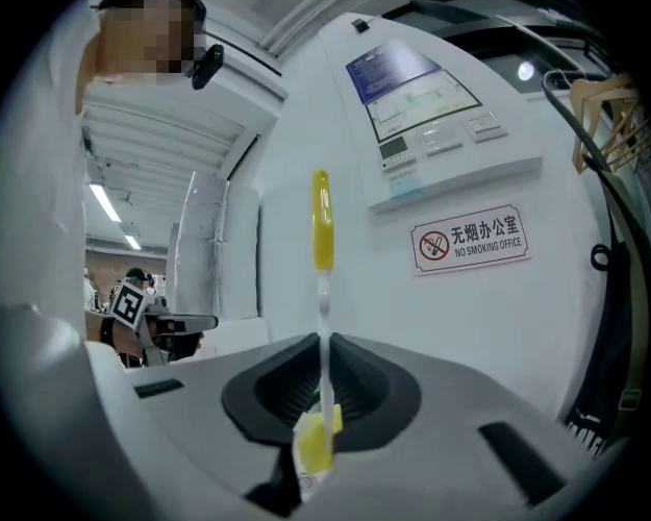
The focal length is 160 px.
Query: How far does the camera sit from the upright yellow brush near (x=321, y=229)? Roughly is fine. Say it as you would aloud.
Result: five inches
Query: Quick one: point (x=264, y=248) nearer the lens than point (x=226, y=261)? (yes/no)
Result: no
Query: what is distance of point (x=457, y=267) to the camera
Roughly is fine. Say it as you would aloud.
Result: eleven inches
Query: Depth of point (x=365, y=280) from the viewer? Roughly is fine. Say it as you would aloud.
Result: sixteen inches
Query: Estimate how far from the lens point (x=384, y=251) is. Roughly is fine. Say it as you would aloud.
Result: fifteen inches
Query: Along the viewing direction, how far away is point (x=311, y=145)? Roughly is fine. Say it as you would aloud.
Result: twenty-four inches
Query: Give the depth of point (x=265, y=291) relative to the camera. Roughly is fine. Say it as you would aloud.
Result: twenty-eight inches
Query: Roughly how far is the upright yellow brush near (x=321, y=229) from point (x=311, y=145) in the actual scene? Roughly is fine. Say it as you would aloud.
Result: twenty-eight inches
